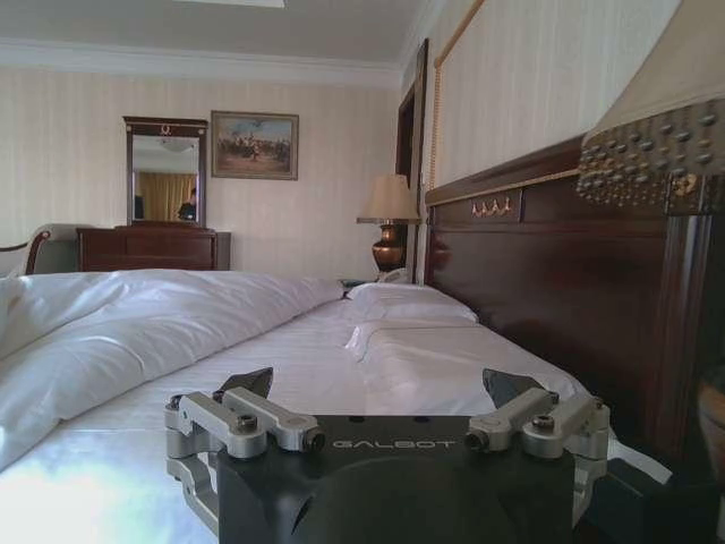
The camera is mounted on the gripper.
1. Which one is more in the foreground, the point at (x=235, y=122) or the point at (x=693, y=415)?
point at (x=693, y=415)
2. How far off is the point at (x=206, y=205) from whoever took this picture, in feet? Number only.
13.4
3. Estimate the true distance between the point at (x=203, y=244) and the point at (x=235, y=122). Answer in feet. Number only.
3.9
4. Compare the depth of the point at (x=444, y=108) and the point at (x=203, y=244); which is closer to the camera?
point at (x=444, y=108)
